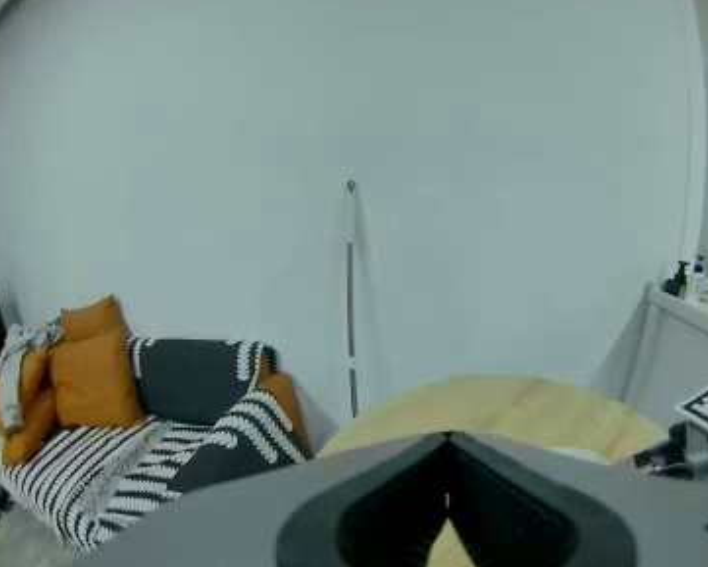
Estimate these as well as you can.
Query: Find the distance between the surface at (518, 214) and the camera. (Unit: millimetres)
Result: 746 mm
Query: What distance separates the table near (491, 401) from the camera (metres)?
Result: 0.493 m
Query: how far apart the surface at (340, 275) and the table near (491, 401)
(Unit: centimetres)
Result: 58.0 cm
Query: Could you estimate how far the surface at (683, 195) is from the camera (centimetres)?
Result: 56.3 cm
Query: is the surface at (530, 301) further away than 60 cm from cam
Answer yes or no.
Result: yes
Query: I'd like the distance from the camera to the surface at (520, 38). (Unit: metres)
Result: 0.611 m
